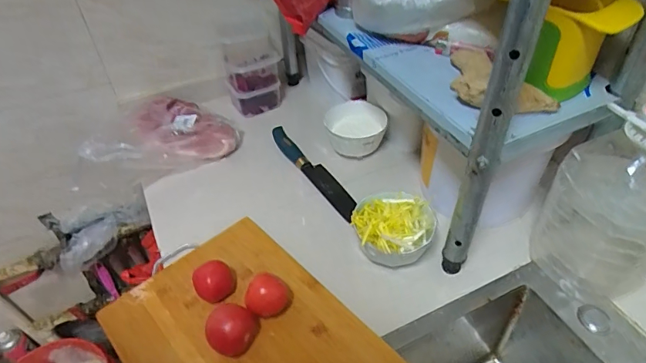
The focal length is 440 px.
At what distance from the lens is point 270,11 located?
90.0 centimetres

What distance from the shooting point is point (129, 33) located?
82.4cm

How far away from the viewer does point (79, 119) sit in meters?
0.88

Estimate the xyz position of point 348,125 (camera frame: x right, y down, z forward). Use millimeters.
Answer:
(47, -104, 812)

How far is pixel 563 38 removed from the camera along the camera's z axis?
472mm

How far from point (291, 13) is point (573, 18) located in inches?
16.85

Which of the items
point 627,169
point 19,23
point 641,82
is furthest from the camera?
point 19,23

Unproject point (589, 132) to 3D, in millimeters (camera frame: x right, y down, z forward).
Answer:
(339, -62, 562)

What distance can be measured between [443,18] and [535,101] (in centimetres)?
17.7

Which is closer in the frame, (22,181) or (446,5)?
(446,5)

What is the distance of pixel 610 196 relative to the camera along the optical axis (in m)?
0.48

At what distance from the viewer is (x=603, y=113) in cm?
52.4

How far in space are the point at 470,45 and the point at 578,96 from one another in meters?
0.16

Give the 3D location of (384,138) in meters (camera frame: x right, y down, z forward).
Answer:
(0.113, -0.080, 0.817)

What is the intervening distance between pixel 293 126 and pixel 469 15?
1.611 ft

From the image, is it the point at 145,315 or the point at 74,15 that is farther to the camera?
the point at 74,15

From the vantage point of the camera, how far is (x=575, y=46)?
0.48 m

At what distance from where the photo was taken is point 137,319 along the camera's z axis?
0.57 m

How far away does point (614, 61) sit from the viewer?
1.835 ft

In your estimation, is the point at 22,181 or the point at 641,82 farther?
the point at 22,181

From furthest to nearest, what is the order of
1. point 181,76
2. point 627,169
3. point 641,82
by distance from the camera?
point 181,76 → point 641,82 → point 627,169

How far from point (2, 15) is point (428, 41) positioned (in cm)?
71.4

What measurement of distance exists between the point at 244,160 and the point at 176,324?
0.33 m
